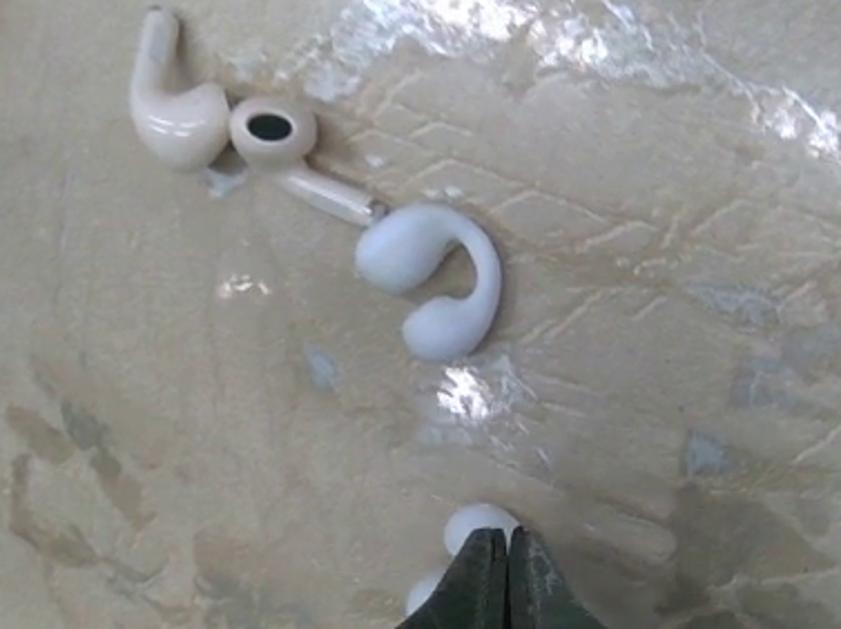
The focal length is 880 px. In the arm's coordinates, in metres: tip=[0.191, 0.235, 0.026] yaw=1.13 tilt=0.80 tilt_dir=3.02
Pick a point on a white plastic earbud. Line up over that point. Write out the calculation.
White plastic earbud: pixel (179, 128)
Where the gripper would land: (538, 528)
Offset right in the picture ≈ -0.062 m
Offset up in the picture ≈ 0.073 m
Picture right, in the arm's axes = (cos(yaw), sin(yaw)) = (cos(1.13), sin(1.13)) = (0.427, 0.904)
Picture up, in the arm's axes = (-sin(yaw), cos(yaw)) = (-0.904, 0.427)
Move = offset right × picture right + offset up × picture up = -0.062 × (0.427, 0.904) + 0.073 × (-0.904, 0.427) = (-0.092, -0.025) m
Goal = tip + move = (0.191, 0.235) + (-0.092, -0.025) = (0.099, 0.210) m
Distance to move = √((-0.092)² + (-0.025)²) = 0.095 m
Lined up before moving (within 0.02 m)? 0.095 ≥ 0.02, so no
